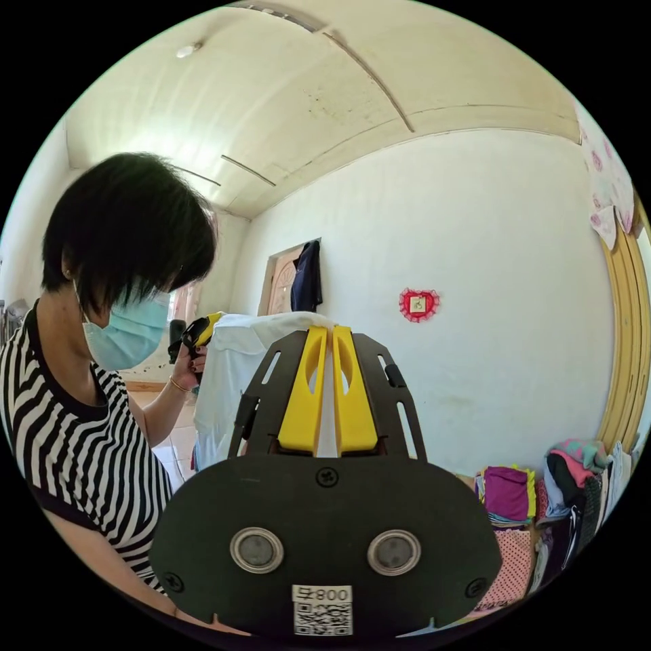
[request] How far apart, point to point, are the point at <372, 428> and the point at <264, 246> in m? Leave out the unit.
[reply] 3.06
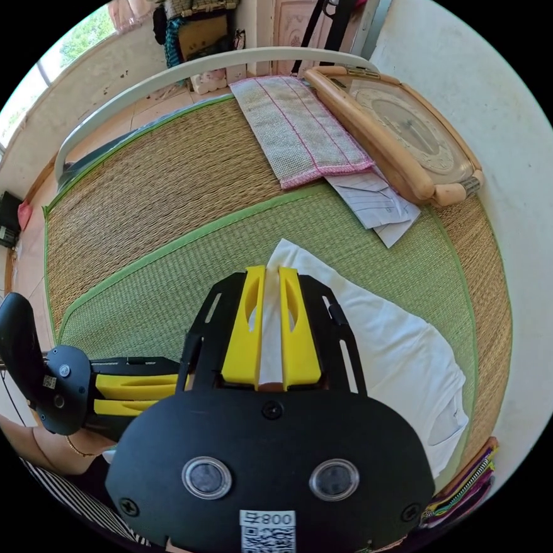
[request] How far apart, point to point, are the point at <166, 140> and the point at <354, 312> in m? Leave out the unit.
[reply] 0.40
